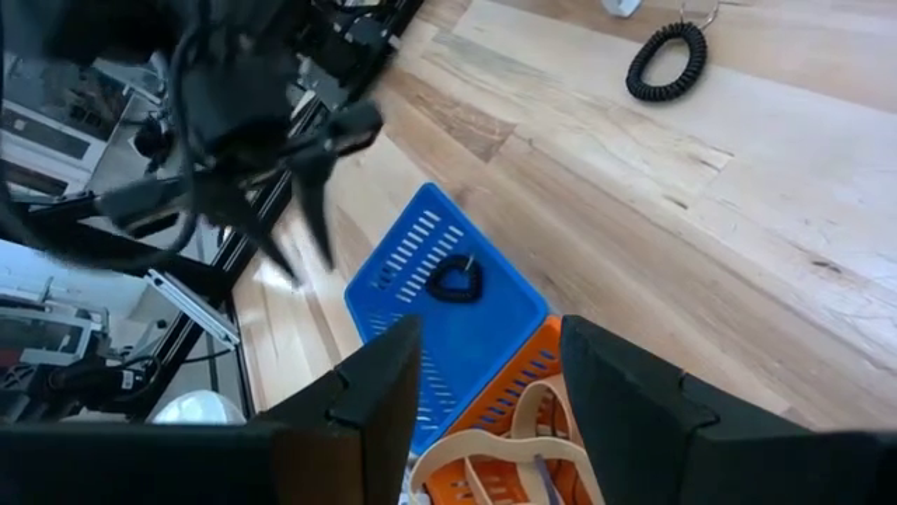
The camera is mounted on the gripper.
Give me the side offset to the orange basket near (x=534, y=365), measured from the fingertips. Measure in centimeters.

3.4cm to the right.

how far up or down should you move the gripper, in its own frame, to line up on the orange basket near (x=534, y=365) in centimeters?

You need 8.3cm down.

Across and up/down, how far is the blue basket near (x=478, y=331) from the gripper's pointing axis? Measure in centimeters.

It's 0.9cm to the right and 10.9cm down in the gripper's frame.

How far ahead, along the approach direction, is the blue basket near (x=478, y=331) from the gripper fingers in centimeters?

Estimated 19.0cm.

